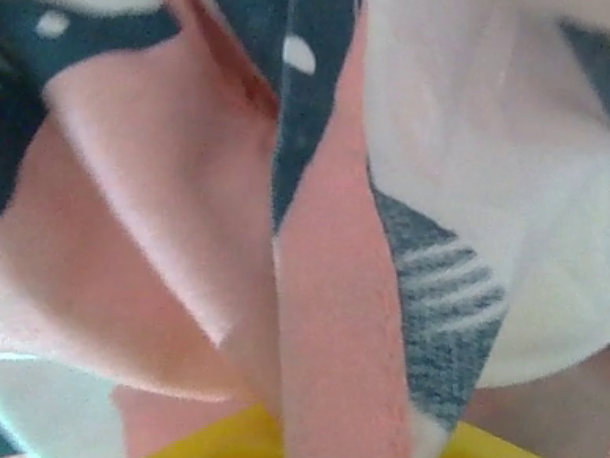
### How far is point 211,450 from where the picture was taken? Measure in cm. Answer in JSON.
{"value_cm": 7.3}

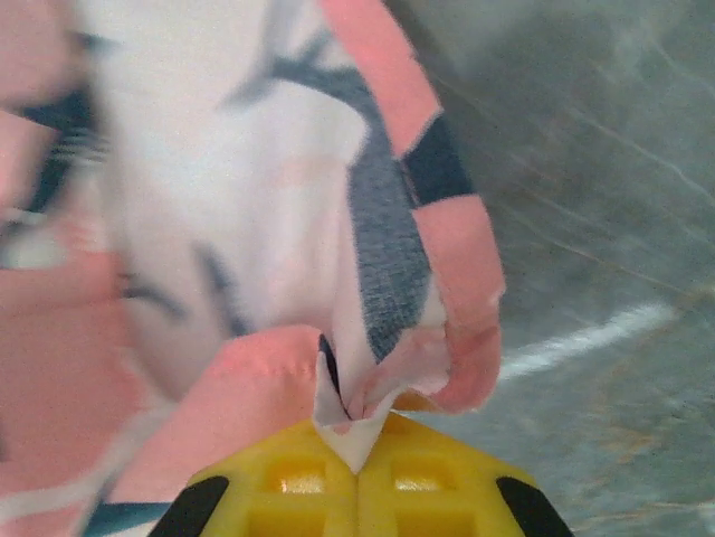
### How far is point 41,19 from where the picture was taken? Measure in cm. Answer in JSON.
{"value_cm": 11.4}

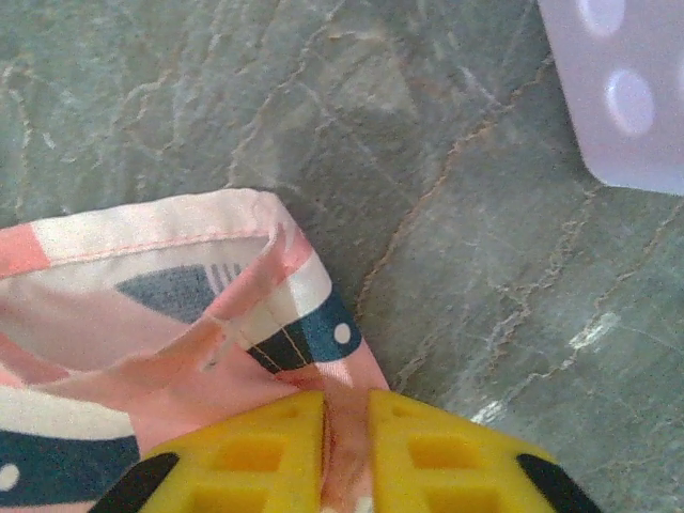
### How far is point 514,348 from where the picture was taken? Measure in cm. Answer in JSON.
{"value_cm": 9.3}

